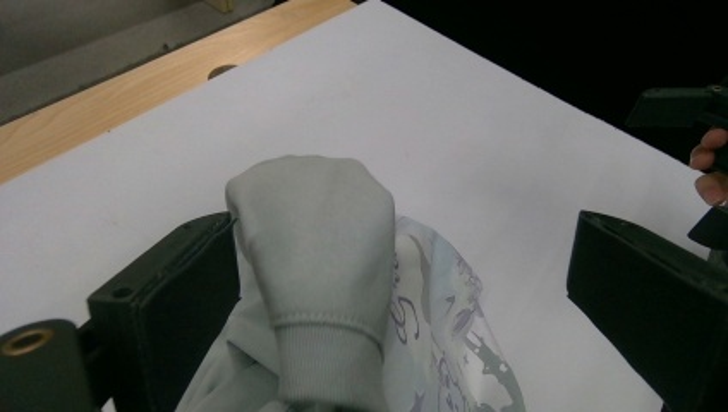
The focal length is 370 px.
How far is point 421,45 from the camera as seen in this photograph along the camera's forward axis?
0.487 meters

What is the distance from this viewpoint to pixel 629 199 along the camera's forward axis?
0.374 meters

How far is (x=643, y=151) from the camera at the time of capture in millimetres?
417

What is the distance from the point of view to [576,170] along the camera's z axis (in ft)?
1.277

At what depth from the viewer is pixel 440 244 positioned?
312 millimetres

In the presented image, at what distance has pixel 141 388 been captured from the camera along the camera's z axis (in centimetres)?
6.0

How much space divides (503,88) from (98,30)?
5.069 feet

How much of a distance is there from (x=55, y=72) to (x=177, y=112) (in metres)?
1.244

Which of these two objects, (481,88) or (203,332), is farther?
(481,88)

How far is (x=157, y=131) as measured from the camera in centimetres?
35.4

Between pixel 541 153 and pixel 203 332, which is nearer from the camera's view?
pixel 203 332

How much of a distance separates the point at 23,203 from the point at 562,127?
20.70 inches

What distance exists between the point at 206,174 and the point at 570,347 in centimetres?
33.4

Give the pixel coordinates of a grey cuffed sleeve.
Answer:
(315, 249)

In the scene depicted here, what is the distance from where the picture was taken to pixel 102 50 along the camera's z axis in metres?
1.305

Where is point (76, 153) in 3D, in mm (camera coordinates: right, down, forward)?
(-256, -47, 329)

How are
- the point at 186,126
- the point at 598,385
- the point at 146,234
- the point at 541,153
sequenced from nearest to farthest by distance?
the point at 598,385 → the point at 146,234 → the point at 186,126 → the point at 541,153

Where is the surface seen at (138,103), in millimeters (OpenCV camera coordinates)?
(-239, -108, 391)
